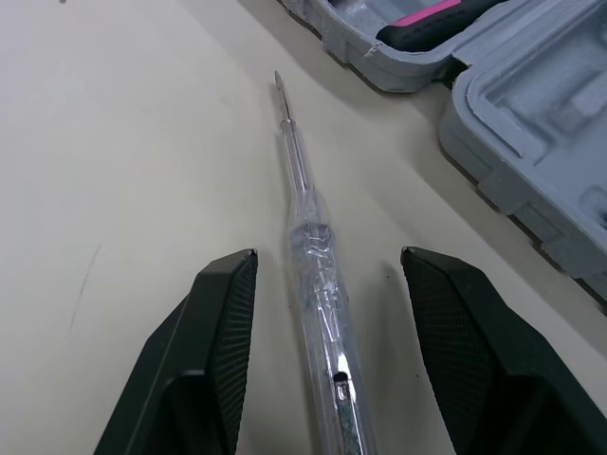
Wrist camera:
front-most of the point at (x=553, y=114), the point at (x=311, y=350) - the point at (x=311, y=350)
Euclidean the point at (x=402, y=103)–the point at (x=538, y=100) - 0.046 m
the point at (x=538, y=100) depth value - 0.126 m
